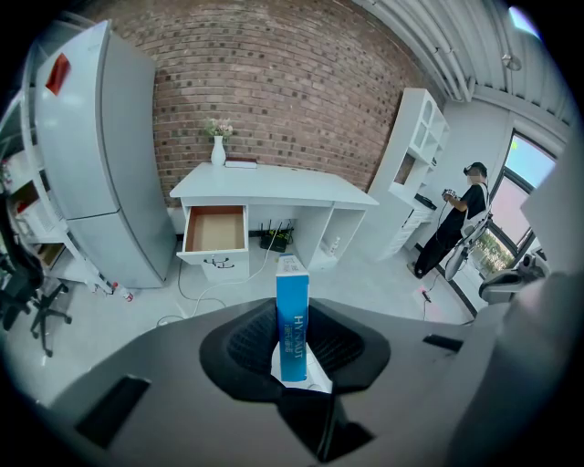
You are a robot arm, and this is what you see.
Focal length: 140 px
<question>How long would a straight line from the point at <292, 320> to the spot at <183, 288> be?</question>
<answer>About 128.7cm.</answer>
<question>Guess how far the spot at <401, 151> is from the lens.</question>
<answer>117.3cm, roughly.</answer>
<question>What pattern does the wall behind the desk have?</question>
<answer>Brick pattern</answer>
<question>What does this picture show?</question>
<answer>A gripper holds a blue box in a room with a white desk with an open drawer, a tall fridge and a person in dark clothes standing near the windows.</answer>
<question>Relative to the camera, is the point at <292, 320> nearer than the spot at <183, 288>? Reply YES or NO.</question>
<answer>YES</answer>
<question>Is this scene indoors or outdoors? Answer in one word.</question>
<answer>Indoors</answer>
